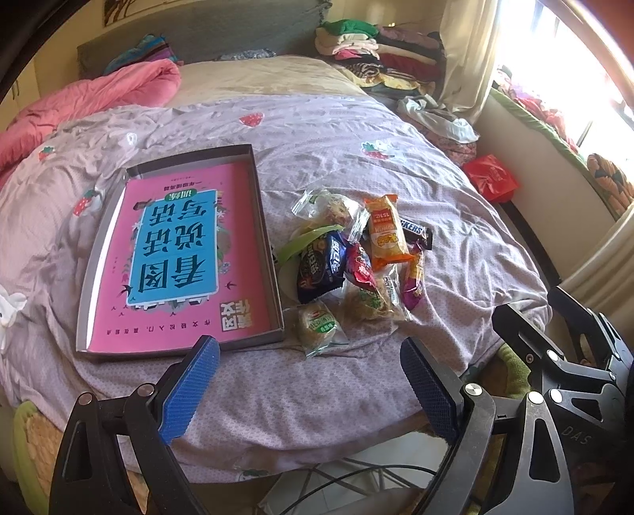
Prompt: Tell me the coordinates of the pink book in the camera's frame of reference, where the axes are x right, y down, z forward, in inches.
Response: (-5.9, -0.3, 9.9)

Prompt: where is the red snack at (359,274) relative to the camera? answer as x, y, z in inches, using x right, y down, z forward.
Response: (1.7, 0.1, 8.4)

